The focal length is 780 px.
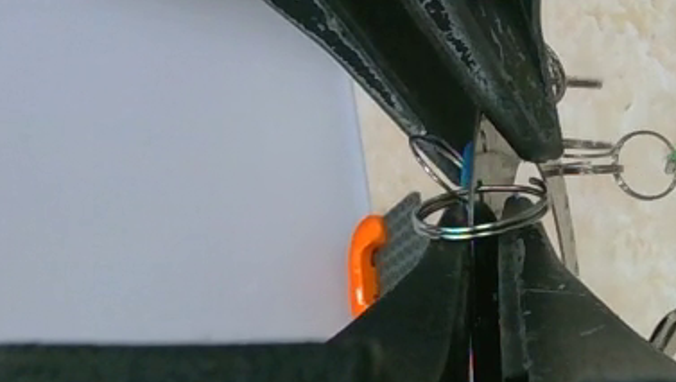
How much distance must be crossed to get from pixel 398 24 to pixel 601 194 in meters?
0.464

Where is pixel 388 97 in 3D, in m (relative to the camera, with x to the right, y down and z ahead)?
(0.010, -0.017, 0.145)

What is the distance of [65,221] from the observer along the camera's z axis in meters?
0.807

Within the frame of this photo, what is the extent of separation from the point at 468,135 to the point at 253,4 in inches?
35.10

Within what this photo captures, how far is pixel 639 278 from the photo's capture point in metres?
0.530

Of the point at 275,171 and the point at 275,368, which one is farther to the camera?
the point at 275,171

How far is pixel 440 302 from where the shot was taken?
101 millimetres

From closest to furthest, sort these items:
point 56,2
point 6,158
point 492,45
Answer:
point 492,45 < point 6,158 < point 56,2

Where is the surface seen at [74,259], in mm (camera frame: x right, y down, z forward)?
(-240, 61, 797)

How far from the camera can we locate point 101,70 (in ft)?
2.912

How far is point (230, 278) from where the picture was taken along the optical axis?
2.778 ft

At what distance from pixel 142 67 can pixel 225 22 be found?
0.408 feet

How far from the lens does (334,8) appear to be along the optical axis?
137mm

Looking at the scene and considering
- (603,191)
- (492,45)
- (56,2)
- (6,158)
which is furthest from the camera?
(56,2)

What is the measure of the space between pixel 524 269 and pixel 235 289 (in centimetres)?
74.8

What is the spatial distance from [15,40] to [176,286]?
1.008ft

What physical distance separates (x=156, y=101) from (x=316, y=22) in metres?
0.784

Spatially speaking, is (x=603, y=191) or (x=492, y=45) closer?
(x=492, y=45)

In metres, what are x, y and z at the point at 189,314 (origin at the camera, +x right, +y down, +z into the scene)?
(-0.140, 0.119, 0.816)

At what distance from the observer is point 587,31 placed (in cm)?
59.1

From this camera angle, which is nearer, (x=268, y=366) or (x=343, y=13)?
(x=268, y=366)

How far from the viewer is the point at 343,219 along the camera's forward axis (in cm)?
92.8

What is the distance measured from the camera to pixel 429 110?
0.148m
